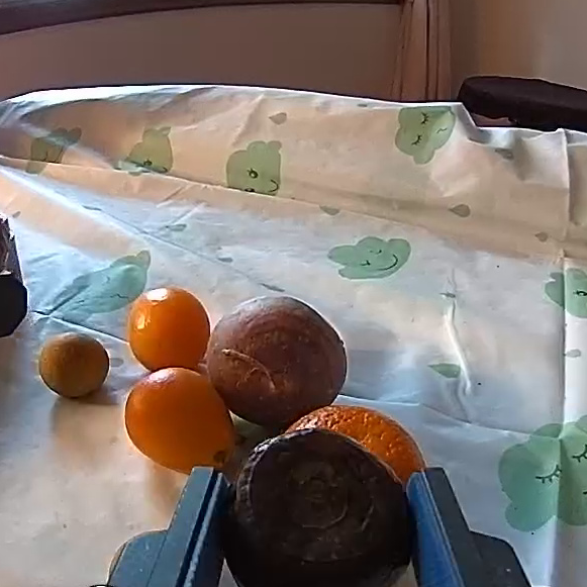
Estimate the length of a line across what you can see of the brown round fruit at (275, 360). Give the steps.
Actual span ~ 4.5 cm
Opposite edges: (220, 396), (331, 324)
Span in pixels = sqrt((331 - 220)**2 + (396 - 324)**2) = 132 px
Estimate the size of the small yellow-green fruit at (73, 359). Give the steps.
Actual span ~ 2.6 cm
Opposite edges: (73, 333), (73, 399)
Span in pixels = 399 - 333 = 66 px
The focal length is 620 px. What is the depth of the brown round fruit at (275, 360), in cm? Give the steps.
Depth = focal length * actual span / span in pixels = 620 * 4.5 / 132 = 21.1 cm
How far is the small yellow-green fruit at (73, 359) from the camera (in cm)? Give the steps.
Depth = focal length * actual span / span in pixels = 620 * 2.6 / 66 = 24.4 cm
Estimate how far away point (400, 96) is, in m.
2.33
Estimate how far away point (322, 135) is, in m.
0.43
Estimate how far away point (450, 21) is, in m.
2.25
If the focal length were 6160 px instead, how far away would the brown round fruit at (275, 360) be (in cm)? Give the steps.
Depth = focal length * actual span / span in pixels = 6160 * 4.5 / 132 = 210.0 cm
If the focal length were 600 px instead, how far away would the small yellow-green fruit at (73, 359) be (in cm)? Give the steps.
Depth = focal length * actual span / span in pixels = 600 * 2.6 / 66 = 23.6 cm
